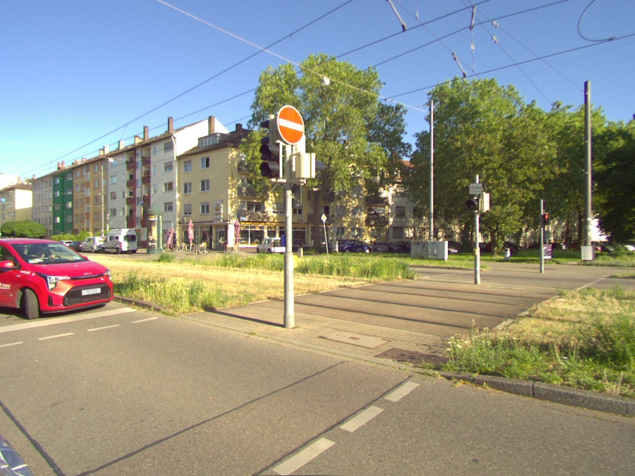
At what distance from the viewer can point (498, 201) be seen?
107 ft

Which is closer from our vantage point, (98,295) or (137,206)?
(98,295)

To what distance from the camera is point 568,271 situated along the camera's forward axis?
20810 millimetres

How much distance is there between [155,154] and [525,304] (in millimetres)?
57288

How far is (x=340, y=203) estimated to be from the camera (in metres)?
55.5

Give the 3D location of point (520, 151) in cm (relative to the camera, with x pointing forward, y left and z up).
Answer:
(3152, -1571, 658)

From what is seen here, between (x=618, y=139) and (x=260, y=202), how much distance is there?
38.1 metres

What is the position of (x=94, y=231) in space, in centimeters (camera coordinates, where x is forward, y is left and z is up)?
(7100, 4106, 119)

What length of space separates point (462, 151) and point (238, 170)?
26129mm

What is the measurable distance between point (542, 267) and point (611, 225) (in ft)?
75.4

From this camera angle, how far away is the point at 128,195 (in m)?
63.3

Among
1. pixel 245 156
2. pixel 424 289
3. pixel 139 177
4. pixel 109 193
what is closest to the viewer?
pixel 424 289

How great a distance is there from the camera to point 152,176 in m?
57.5

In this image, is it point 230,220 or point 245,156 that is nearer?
point 245,156

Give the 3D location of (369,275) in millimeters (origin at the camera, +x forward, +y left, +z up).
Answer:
(14190, -1826, -1286)

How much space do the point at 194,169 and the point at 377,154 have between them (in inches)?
995

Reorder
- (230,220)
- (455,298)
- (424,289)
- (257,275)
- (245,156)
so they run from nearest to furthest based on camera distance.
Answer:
(455,298), (424,289), (257,275), (245,156), (230,220)

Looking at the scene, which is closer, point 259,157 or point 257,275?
point 257,275

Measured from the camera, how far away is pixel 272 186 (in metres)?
50.0

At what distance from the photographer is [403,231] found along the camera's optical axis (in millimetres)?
61925

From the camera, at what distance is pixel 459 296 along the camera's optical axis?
9.92 m

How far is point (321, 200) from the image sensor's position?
4637 centimetres

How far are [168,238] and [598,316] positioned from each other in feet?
162
